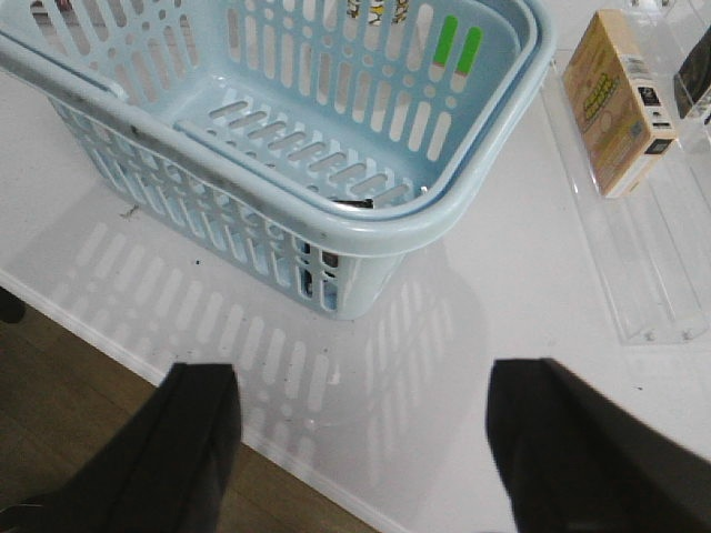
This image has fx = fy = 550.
From the lens, point (96, 208) is about 45.5 centimeters away.
The Euclidean distance from point (82, 106) to point (287, 203) measures 12.3 centimeters.
The direct distance between point (628, 278) and point (28, 473) works out to 109.8 centimeters.
Going straight from point (96, 208) to point (299, 391) covers 22.9 centimeters.
